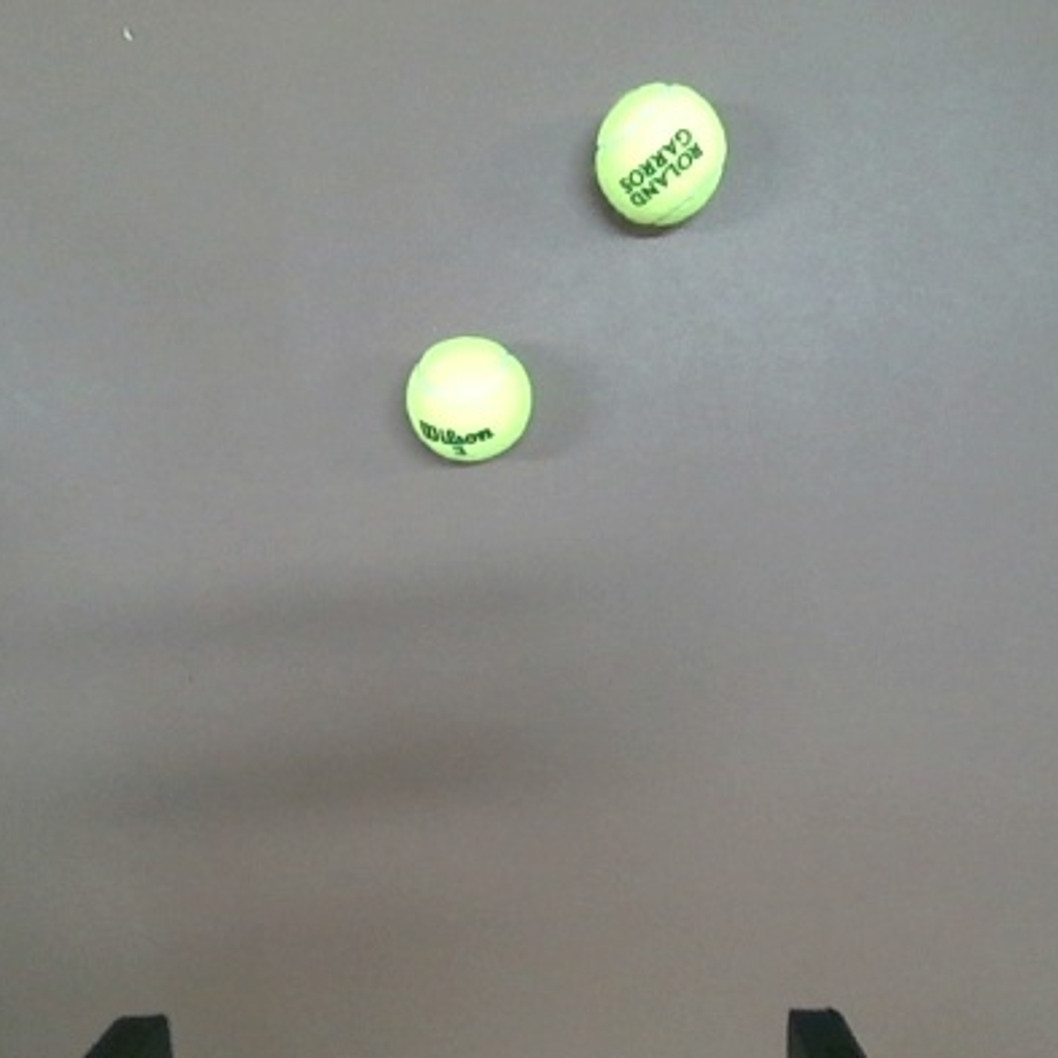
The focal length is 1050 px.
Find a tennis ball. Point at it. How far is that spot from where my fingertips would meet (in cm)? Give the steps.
Where the fingertips would meet: at (481, 1029), depth ≈ 16.4 cm
Tennis ball: at (660, 135), depth ≈ 51.6 cm
Forward = object depth - fingertip depth = 51.6 - 16.4 = 35.2 cm
Right of the fingertips ≈ 6.6 cm
Down from the fingertips ≈ -31.6 cm
Total distance = sqrt(forward^2 + right^2 + down^2) = sqrt(35.2^2 + 6.6^2 + (-31.6)^2) = 47.8 cm
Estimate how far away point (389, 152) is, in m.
0.574
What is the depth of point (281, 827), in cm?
66.9
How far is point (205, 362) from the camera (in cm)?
60.3
